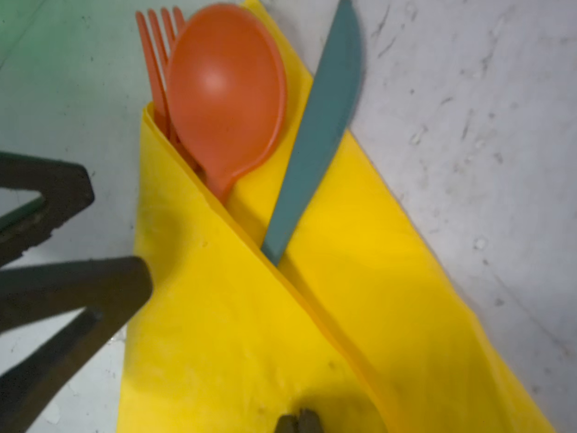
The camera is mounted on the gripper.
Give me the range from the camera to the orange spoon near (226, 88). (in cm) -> Approximately 9.4 centimetres.
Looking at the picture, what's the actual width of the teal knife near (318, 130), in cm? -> Maybe 1.3 centimetres.
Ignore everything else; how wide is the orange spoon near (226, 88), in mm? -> 39 millimetres, roughly.
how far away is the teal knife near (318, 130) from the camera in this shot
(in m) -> Its depth is about 0.092 metres.
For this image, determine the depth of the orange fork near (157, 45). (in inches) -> About 4.5 inches from the camera.
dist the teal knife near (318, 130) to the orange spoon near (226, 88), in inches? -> About 1.2 inches.
